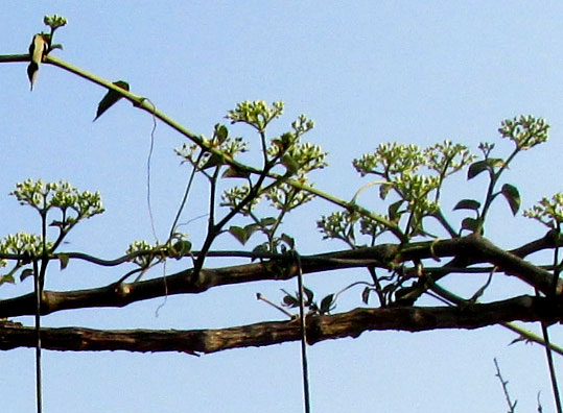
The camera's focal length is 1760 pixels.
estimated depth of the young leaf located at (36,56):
143 cm
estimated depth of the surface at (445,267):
164 cm
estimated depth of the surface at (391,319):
162 cm
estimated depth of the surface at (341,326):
161 cm
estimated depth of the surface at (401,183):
157 cm
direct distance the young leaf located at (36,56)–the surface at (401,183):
35 cm
